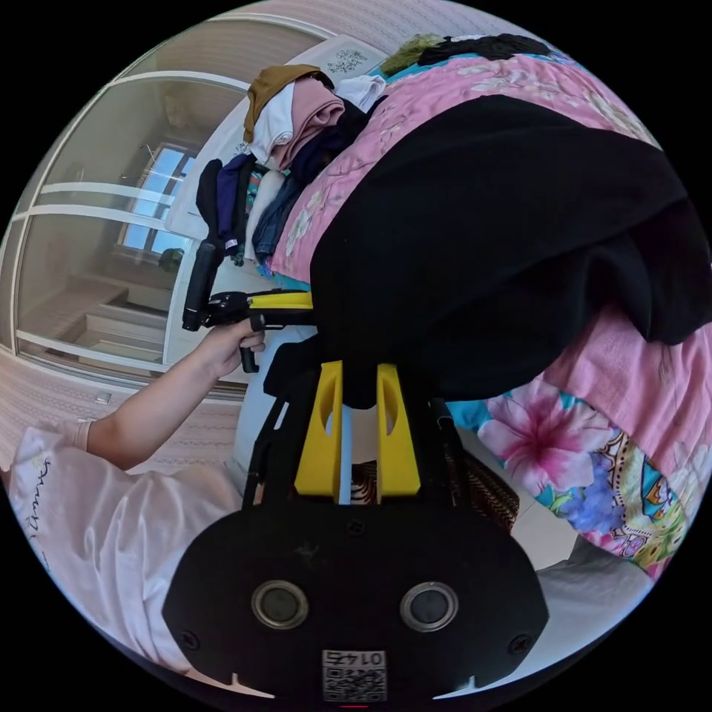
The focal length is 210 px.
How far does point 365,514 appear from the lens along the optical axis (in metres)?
0.047
